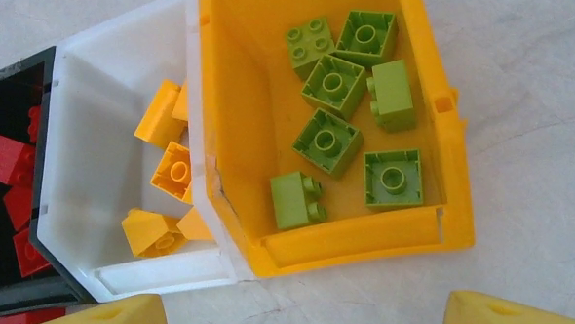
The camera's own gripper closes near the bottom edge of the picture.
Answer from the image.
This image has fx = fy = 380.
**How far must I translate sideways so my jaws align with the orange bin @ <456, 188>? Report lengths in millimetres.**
Right: 69 mm.

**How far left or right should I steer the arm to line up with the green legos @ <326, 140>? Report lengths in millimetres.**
Right: 16 mm.

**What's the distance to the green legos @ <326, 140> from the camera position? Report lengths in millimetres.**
243 mm.

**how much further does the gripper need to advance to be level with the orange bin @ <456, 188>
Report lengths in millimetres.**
81 mm.

